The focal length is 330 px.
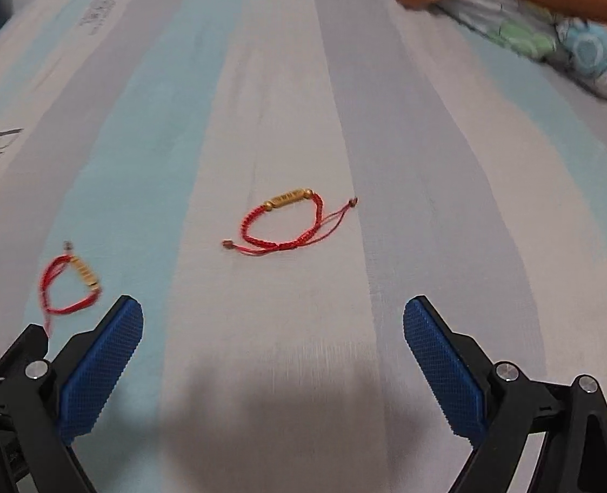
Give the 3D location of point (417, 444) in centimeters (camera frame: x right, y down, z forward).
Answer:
(7.9, 13.5, 18.9)

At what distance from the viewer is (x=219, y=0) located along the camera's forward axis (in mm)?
525

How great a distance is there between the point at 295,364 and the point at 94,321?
0.160 meters

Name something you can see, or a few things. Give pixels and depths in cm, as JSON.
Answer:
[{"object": "striped bedsheet", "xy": [430, 182], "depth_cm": 30.1}]

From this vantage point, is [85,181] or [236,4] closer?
[85,181]

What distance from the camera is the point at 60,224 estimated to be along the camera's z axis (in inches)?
10.54

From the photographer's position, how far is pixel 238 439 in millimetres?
189

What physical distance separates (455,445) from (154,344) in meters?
0.228

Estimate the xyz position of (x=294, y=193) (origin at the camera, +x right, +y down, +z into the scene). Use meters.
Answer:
(-0.008, -0.046, 0.284)

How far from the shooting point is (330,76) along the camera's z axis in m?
0.395

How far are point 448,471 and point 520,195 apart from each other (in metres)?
0.269

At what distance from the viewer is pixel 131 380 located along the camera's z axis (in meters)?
0.203

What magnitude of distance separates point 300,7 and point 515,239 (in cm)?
53.9

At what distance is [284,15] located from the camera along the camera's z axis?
49.1 cm

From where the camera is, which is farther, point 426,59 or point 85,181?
point 426,59

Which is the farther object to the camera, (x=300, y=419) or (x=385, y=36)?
(x=385, y=36)

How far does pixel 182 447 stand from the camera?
0.602 ft

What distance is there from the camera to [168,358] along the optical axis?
0.701ft
